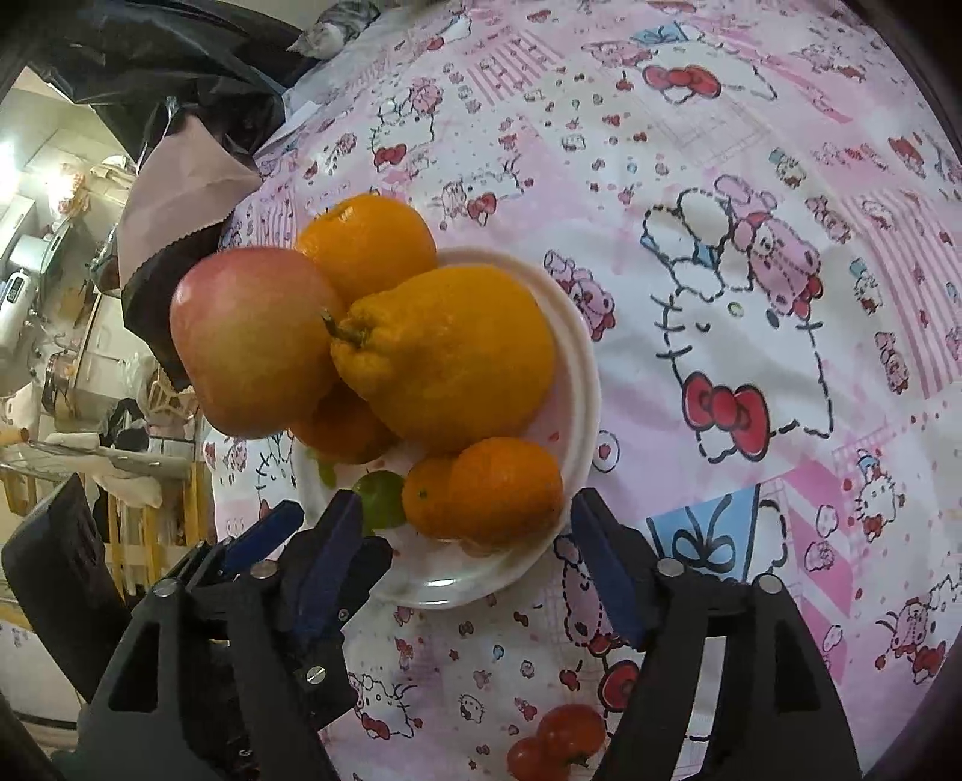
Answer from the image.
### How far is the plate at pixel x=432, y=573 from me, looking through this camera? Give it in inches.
6.8in

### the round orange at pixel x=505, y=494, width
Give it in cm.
4.3cm

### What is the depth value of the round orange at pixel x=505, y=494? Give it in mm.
124mm

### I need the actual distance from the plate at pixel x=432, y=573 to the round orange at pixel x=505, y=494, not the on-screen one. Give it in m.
0.079m

